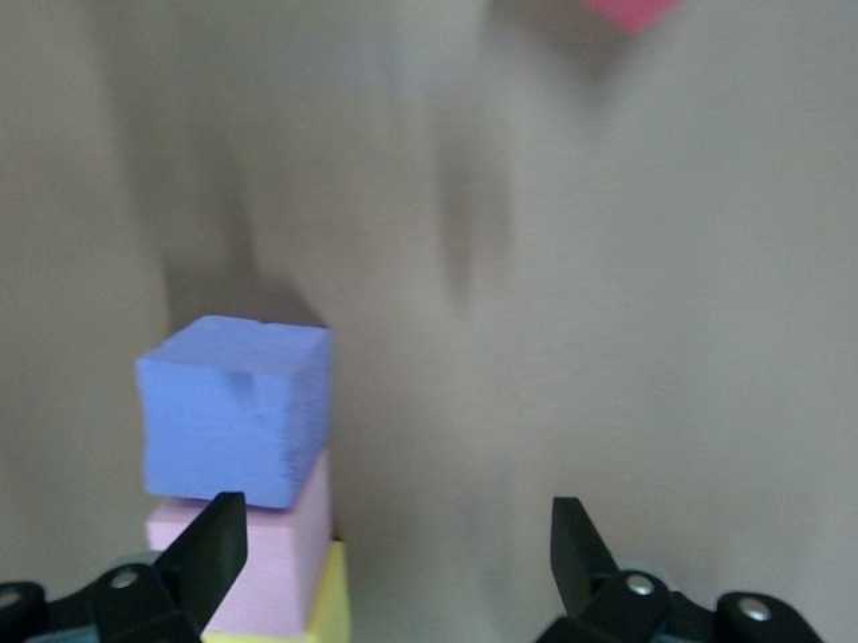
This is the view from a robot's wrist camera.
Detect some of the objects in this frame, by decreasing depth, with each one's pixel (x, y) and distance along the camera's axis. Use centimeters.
- yellow cube: [330, 622], 26.0 cm
- pink cube: [274, 594], 21.6 cm
- blue cube: [229, 403], 19.6 cm

